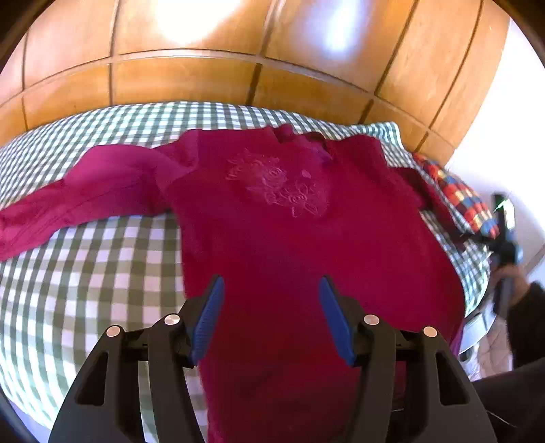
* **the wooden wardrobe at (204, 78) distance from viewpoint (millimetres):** 394
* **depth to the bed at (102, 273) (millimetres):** 135
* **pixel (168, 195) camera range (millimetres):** 198
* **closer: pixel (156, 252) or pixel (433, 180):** pixel (156, 252)
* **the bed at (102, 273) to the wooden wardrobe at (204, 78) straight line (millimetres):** 479
